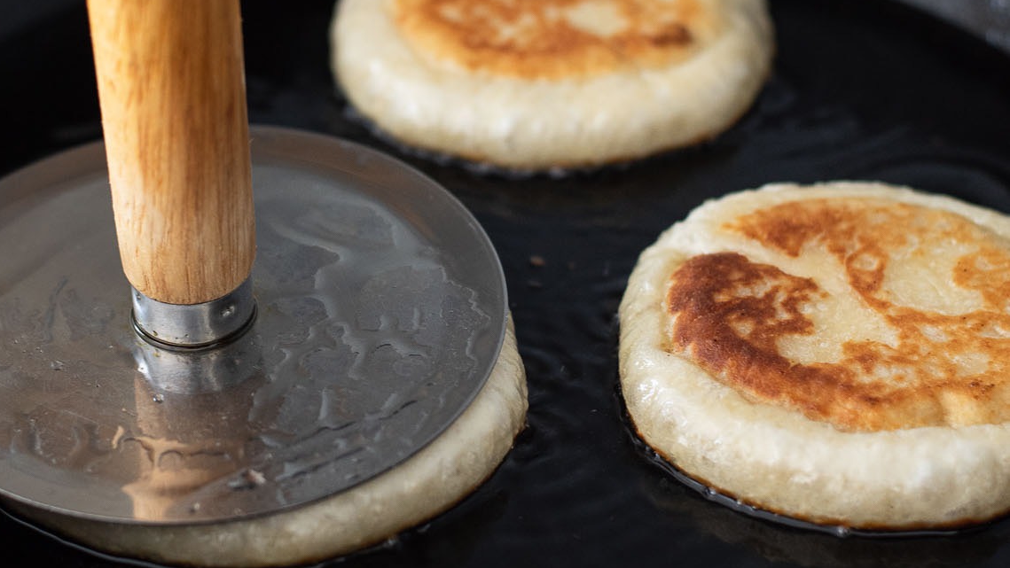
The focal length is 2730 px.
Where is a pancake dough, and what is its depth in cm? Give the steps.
Pixel: (345, 508)
Edges: (50, 528), (524, 418)
Apparent span = √((524 − 50)² + (528 − 418)²) = 487 px
True span ≈ 7.9 cm
Depth = focal length × true span ÷ apparent span = 2730 × 7.9 ÷ 487 = 44.3 cm
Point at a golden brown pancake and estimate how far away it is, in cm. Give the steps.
Pixel: (552, 37)
Edges: (333, 41), (769, 34)
Apparent span = √((769 − 333)² + (41 − 34)²) = 436 px
True span ≈ 8.6 cm
Depth = focal length × true span ÷ apparent span = 2730 × 8.6 ÷ 436 = 53.8 cm
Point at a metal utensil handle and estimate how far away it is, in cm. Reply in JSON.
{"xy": [170, 54], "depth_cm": 40.4}
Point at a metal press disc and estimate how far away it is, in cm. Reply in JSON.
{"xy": [220, 411], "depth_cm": 44.4}
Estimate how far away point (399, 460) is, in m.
0.436
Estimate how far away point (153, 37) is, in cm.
40.3
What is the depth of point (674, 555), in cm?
44.4
